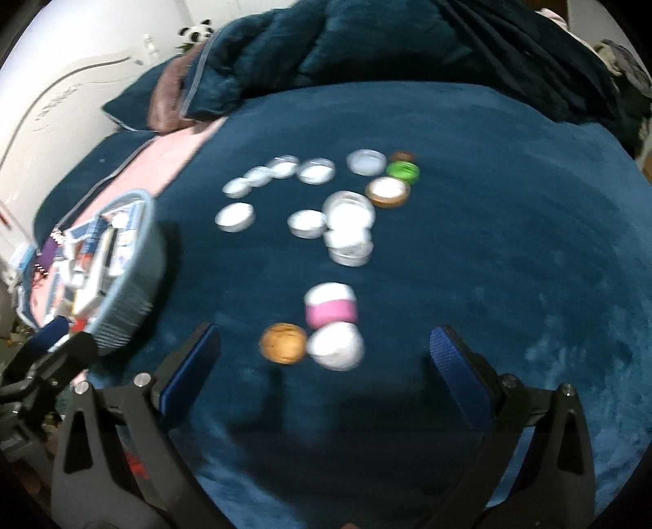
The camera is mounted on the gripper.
the spot at [177, 234] further from lens than the spot at [235, 272]
Answer in JSON. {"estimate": true}
Give the pixel coordinates of the pink-banded cap. Answer in JSON. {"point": [332, 307]}
Which one is more distant from the lens: the spot at [363, 431] or the spot at [150, 326]? Answer in JSON. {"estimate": "spot at [150, 326]"}
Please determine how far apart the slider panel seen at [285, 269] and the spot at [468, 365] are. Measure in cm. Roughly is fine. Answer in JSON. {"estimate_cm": null}
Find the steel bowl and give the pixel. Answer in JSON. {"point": null}
